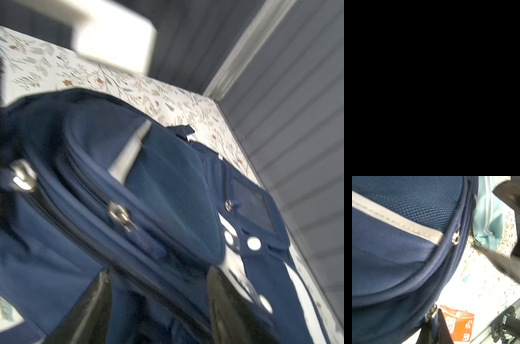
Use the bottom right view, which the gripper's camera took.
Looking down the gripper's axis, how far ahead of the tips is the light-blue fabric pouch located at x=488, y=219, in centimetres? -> 25.9 centimetres
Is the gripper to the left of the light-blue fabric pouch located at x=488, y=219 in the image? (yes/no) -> yes
